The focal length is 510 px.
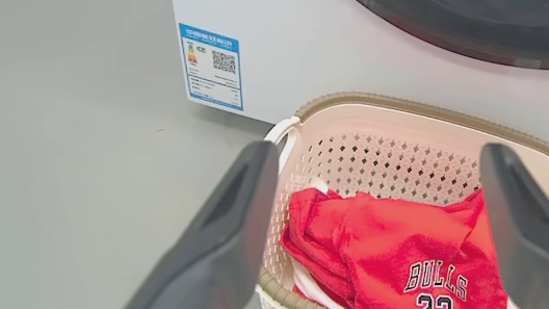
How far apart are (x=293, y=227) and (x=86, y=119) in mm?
259

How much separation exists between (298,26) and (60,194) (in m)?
0.255

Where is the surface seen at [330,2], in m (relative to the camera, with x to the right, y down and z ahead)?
(0.049, -0.135, 0.445)

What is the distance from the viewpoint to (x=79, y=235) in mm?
474

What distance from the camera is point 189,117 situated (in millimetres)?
565

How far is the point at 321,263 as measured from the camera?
39.3 cm

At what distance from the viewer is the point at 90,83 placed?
0.578 metres

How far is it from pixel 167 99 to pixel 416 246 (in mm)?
317

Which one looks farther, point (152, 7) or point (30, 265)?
point (152, 7)

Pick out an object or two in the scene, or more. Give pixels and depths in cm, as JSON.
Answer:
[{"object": "washing machine", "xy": [304, 21], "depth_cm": 46.8}]

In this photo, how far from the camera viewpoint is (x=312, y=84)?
51.3 centimetres

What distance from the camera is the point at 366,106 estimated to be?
0.446 meters

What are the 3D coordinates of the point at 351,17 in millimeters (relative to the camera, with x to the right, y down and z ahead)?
(69, -123, 447)

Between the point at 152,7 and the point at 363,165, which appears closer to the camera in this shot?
the point at 363,165

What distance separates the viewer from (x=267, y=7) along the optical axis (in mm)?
473

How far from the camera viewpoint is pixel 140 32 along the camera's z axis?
0.634 metres

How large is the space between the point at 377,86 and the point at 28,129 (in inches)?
13.09
